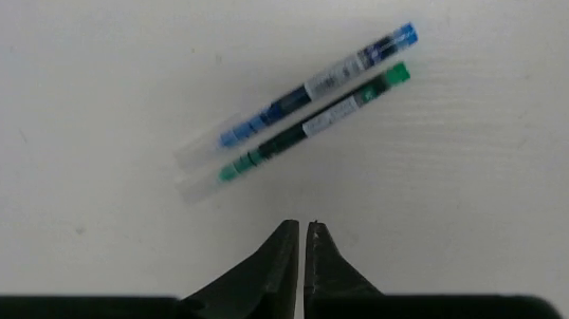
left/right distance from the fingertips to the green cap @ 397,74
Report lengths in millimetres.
right: 43 millimetres
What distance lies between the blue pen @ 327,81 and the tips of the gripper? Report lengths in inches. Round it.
3 inches
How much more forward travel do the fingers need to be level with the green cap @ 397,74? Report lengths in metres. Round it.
0.09 metres
